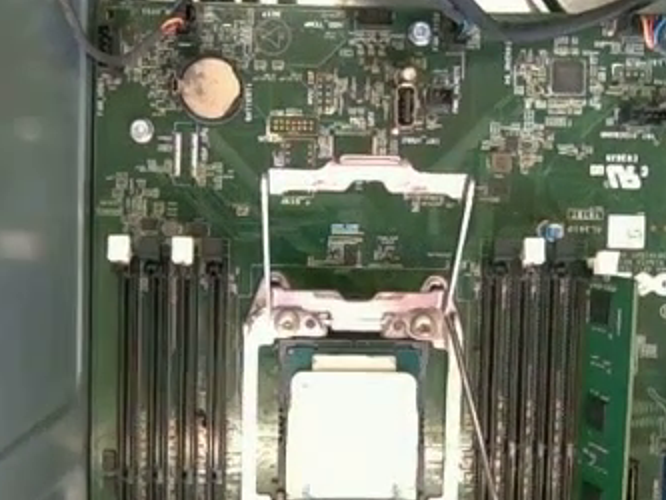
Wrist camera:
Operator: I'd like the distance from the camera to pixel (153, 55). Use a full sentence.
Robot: Pixel (153, 55) lies at roughly 27.0 cm from the camera.
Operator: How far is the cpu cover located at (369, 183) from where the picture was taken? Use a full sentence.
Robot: The cpu cover located at (369, 183) has a depth from the camera of 27.4 cm.
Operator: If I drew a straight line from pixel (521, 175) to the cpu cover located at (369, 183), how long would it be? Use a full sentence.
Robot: Measured in 3D, the distance from pixel (521, 175) to the cpu cover located at (369, 183) is 5.3 cm.
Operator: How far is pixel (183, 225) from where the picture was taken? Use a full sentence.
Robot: Measured from the camera, pixel (183, 225) is 27.3 cm away.
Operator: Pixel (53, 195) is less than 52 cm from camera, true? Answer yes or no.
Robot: Yes
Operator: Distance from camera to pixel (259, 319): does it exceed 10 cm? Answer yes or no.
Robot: Yes
